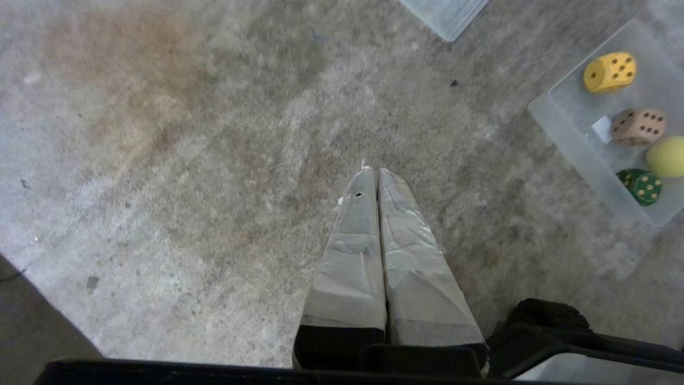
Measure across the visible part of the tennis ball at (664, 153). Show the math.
Real size: about 6.2 cm
Endpoints: (664, 138), (664, 177)
Size in the image = 177 - 138 = 39 px
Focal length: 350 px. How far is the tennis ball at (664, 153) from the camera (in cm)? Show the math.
Depth = focal length * real size / size in the image = 350 * 6.2 / 39 = 55.6 cm
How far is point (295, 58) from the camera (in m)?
0.573
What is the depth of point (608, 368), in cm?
33.0
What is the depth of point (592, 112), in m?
0.587
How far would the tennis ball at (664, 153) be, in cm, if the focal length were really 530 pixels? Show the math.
Depth = focal length * real size / size in the image = 530 * 6.2 / 39 = 84.3 cm
